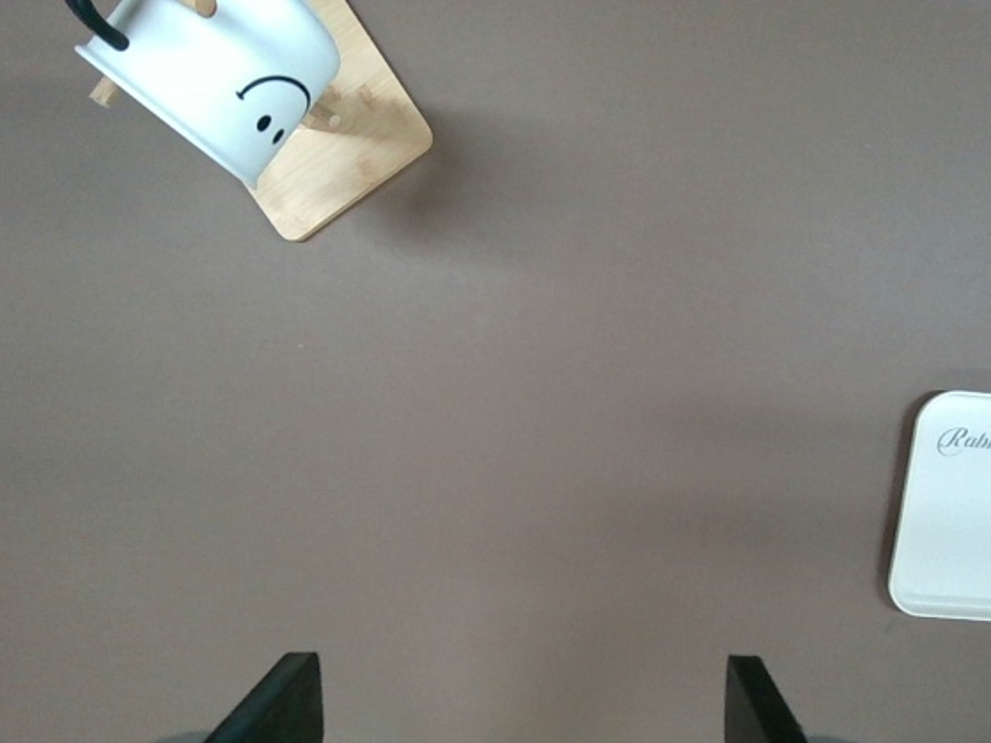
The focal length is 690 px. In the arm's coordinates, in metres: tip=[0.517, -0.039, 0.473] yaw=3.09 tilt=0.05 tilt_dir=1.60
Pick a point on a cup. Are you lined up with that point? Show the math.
Cup: pixel (233, 78)
Where the gripper would land: (554, 426)
Gap right in the image: about -0.144 m
Gap up in the image: about 0.208 m
Image right, in the arm's axes = (cos(yaw), sin(yaw)) = (cos(3.09), sin(3.09)) = (-0.999, 0.052)
Image up, in the arm's axes = (-sin(yaw), cos(yaw)) = (-0.052, -0.999)
Move = gap right * image right + gap up * image up = -0.144 * (-0.999, 0.052) + 0.208 * (-0.052, -0.999) = (0.133, -0.215) m
New position = tip + move = (0.517, -0.039) + (0.133, -0.215) = (0.650, -0.254) m
Length of the move = sqrt(0.133^2 + (-0.215)^2) = 0.253 m
Lined up (within 0.02 m)? 0.253 >= 0.02, so no
